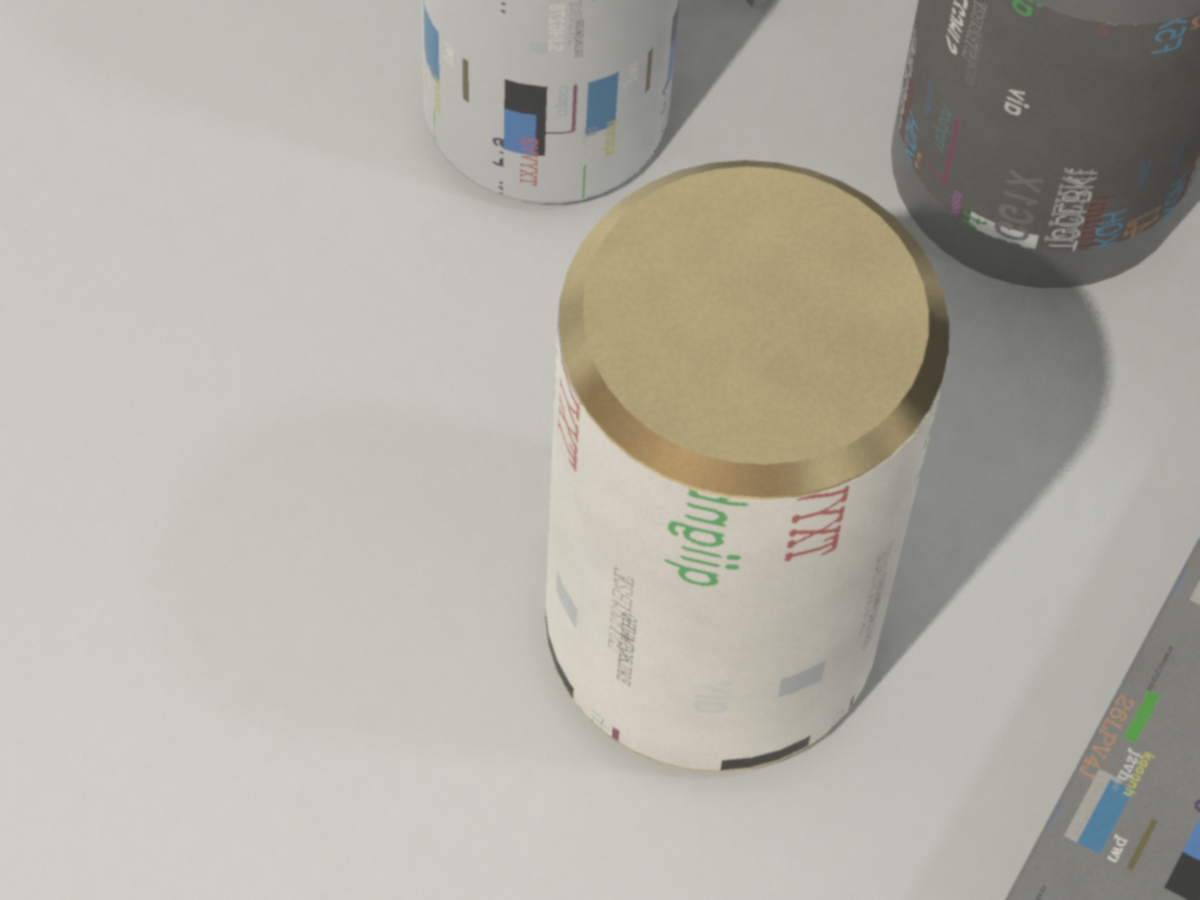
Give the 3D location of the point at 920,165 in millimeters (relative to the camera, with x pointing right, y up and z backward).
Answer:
(67, 59, -690)

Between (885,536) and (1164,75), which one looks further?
(1164,75)

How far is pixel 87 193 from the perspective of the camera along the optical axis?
2.307ft

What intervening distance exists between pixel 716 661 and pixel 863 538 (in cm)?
4.3

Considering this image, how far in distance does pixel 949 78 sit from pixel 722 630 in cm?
13.8

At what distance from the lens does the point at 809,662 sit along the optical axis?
0.60 meters

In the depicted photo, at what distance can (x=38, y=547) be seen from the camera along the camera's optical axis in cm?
66.3

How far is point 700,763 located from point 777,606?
69 mm

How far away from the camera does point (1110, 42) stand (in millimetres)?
622

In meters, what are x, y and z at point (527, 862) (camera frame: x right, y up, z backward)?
(-0.014, -0.079, -0.634)

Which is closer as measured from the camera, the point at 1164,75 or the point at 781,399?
the point at 781,399

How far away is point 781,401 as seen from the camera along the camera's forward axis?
544 millimetres

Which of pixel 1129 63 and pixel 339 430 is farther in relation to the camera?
pixel 339 430

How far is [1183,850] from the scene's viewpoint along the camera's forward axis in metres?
0.60

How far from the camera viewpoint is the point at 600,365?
1.792 ft

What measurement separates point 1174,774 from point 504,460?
0.507ft

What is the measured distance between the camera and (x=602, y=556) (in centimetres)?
58.1

